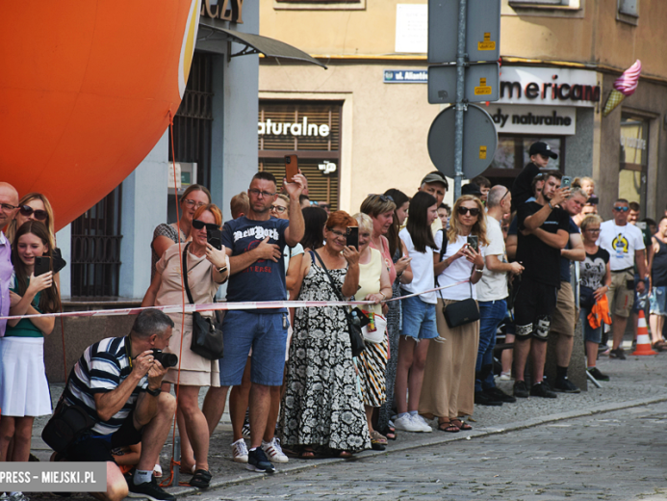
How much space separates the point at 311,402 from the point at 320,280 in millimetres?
850

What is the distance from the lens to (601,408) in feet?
62.9

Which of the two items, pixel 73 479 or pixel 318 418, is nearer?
pixel 73 479

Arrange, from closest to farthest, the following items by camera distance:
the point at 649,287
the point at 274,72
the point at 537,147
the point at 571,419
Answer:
the point at 571,419
the point at 537,147
the point at 649,287
the point at 274,72

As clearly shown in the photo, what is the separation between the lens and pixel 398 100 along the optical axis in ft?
119

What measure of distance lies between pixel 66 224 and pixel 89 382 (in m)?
1.08

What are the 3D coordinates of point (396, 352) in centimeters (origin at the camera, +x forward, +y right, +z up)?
(1653, 49, -80)

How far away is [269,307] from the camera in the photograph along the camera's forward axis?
13.5 metres

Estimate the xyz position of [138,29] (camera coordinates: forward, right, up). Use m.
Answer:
(10.45, -0.97, 1.10)

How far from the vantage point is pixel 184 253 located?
12.9 meters

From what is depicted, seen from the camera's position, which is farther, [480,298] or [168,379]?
[480,298]

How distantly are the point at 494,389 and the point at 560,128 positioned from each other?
1848 cm

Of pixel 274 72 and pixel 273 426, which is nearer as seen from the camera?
pixel 273 426

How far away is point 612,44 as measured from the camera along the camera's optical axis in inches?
1536

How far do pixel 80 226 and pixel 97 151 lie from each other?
1014cm

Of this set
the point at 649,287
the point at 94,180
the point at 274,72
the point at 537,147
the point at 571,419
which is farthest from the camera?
the point at 274,72

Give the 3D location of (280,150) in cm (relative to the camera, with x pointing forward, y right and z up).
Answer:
(3703, -93, 176)

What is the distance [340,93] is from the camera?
36.8m

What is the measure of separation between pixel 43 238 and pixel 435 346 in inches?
252

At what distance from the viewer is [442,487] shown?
40.8 ft

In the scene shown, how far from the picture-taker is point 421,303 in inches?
663

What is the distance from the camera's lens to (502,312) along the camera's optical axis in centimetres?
1976

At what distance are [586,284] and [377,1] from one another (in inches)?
526
